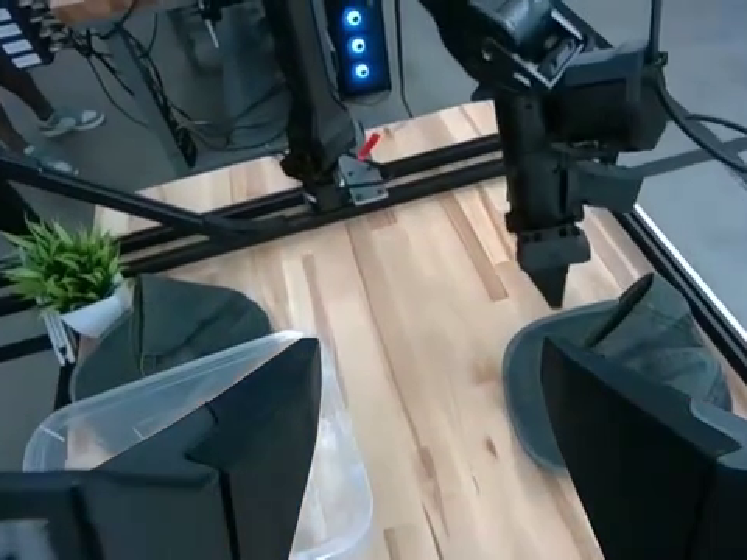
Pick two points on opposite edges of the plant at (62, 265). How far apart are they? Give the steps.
True size ≈ 9.8 cm
Edge pixels: (60, 311), (64, 229)
Size in pixels = √((64 - 60)² + (311 - 229)²) = 82 px
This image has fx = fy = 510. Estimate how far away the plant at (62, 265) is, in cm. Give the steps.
Distance = focal length × true size / size in pixels = 510 × 9.8 / 82 = 61.0 cm
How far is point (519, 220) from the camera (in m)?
0.445
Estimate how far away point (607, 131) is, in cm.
37.3
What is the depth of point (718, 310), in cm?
57.5
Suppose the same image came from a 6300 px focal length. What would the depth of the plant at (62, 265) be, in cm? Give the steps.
Distance = focal length × true size / size in pixels = 6300 × 9.8 / 82 = 752.9 cm
